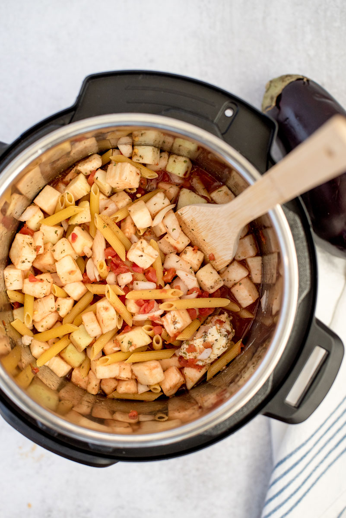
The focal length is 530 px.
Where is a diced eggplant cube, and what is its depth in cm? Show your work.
Position in the image: (122, 175)
Opposite edges: (106, 173), (140, 178)
Span in pixels = √((140 - 106)² + (178 - 173)²) = 34 px
Physical span ≈ 2.7 cm
Distance = focal length · physical span / span in pixels = 530 · 2.7 / 34 = 42.1 cm
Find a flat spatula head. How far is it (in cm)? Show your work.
Position in the image: (211, 231)
Opposite edges: (188, 205), (232, 258)
Span in pixels = √((232 - 188)² + (258 - 205)²) = 69 px
Physical span ≈ 5.6 cm
Distance = focal length · physical span / span in pixels = 530 · 5.6 / 69 = 43.0 cm
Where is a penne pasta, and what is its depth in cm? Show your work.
Position in the image: (194, 303)
Opposite edges: (159, 306), (229, 301)
Span in pixels = √((229 - 159)² + (306 - 301)²) = 70 px
Physical span ≈ 5.8 cm
Distance = focal length · physical span / span in pixels = 530 · 5.8 / 70 = 43.9 cm
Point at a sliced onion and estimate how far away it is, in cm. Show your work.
Position in the image: (147, 315)
Opposite edges: (132, 319), (163, 311)
Span in pixels = √((163 - 132)² + (319 - 311)²) = 32 px
Physical span ≈ 2.8 cm
Distance = focal length · physical span / span in pixels = 530 · 2.8 / 32 = 46.4 cm
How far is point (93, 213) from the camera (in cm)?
44.5
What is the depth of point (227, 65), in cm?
52.4
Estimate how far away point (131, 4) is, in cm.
52.8
